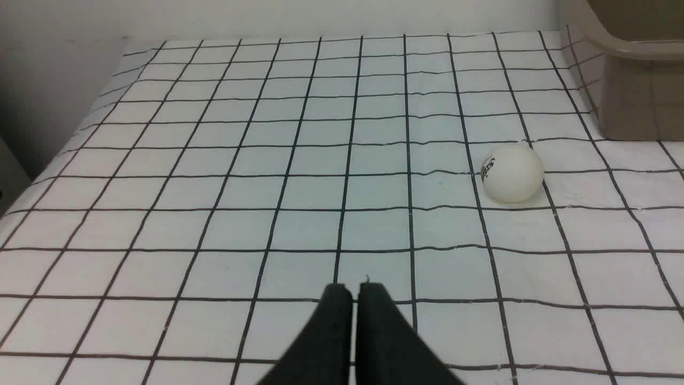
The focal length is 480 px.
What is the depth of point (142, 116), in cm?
44.2
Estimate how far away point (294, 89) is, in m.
0.464
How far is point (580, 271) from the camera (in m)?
0.286
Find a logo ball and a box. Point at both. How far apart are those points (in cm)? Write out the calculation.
Logo ball: at (512, 174), depth ≈ 31.5 cm
Box: at (636, 91), depth ≈ 33.6 cm
Difference in the image plane ≈ 11.0 cm
Depth difference = 33.6 − 31.5 = 2.1 cm
Total distance = √(difference in the image plane² + depth difference²) = √(11.0² + 2.1²) = 11.2 cm
